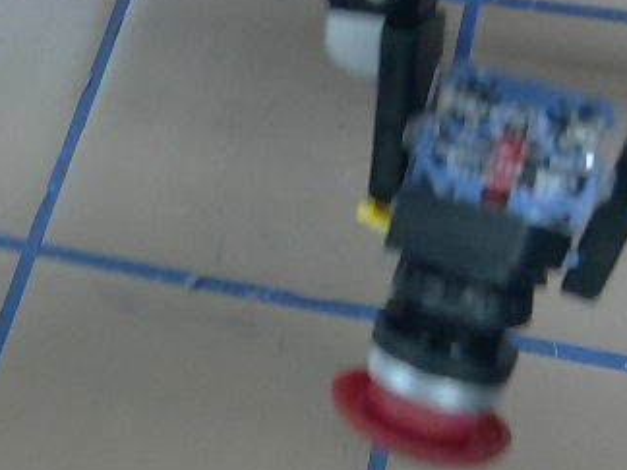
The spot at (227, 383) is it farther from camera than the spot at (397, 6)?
Yes.
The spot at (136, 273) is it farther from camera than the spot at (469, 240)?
Yes.
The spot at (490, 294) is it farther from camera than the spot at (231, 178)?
No.
